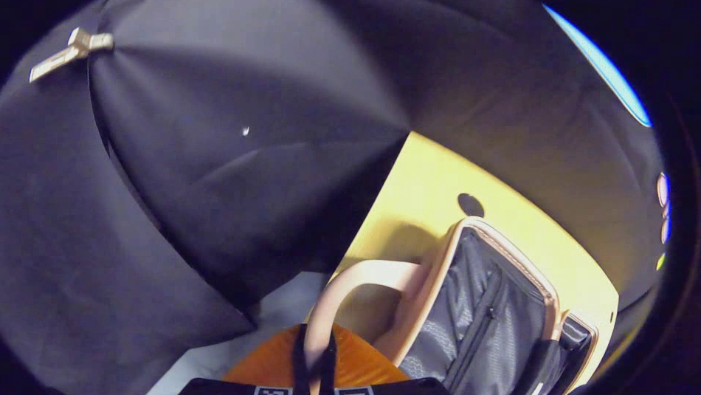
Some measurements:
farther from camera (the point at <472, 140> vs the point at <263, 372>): The point at <472, 140>
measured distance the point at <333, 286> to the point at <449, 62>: 12.1 inches
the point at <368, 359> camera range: 3.4 inches
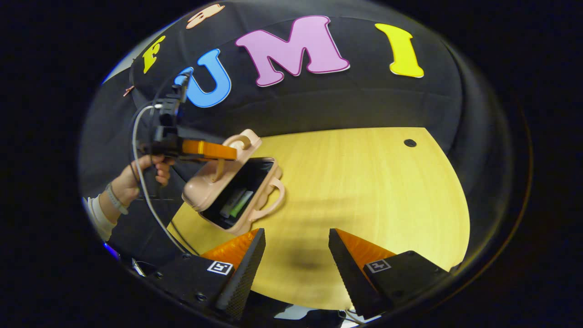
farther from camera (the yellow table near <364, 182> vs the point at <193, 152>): The yellow table near <364, 182>
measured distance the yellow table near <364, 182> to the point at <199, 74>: 34.8 inches
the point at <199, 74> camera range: 17.8 inches
